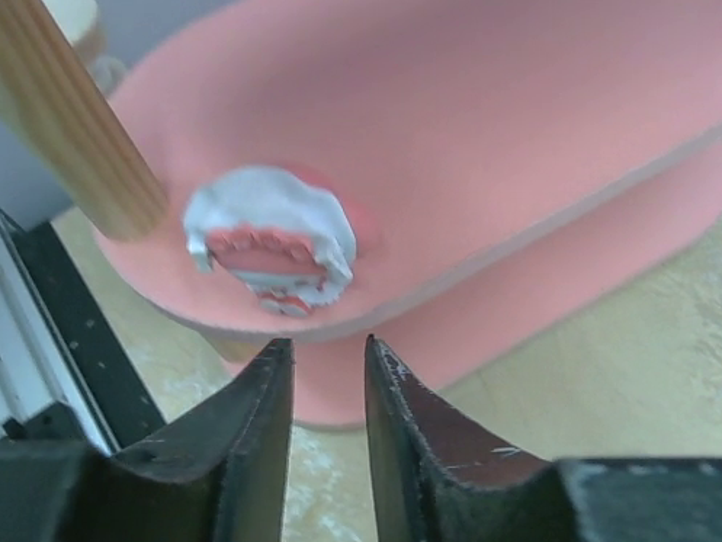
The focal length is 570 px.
In camera coordinates, the spot at column 311, row 241 has a depth of 161 mm.
Comparing how far the white-and-pink toy at column 272, row 237 and the spot at column 714, row 252 are from the camera, the farther is the spot at column 714, row 252.
The spot at column 204, row 170 lies at a distance from the white-and-pink toy at column 272, row 237 of about 92 mm.
Looking at the wooden shelf post at column 44, row 85 and the spot at column 696, row 37, the camera sits closer to the wooden shelf post at column 44, row 85.
The camera sees the spot at column 522, row 504 at a depth of 38 mm.
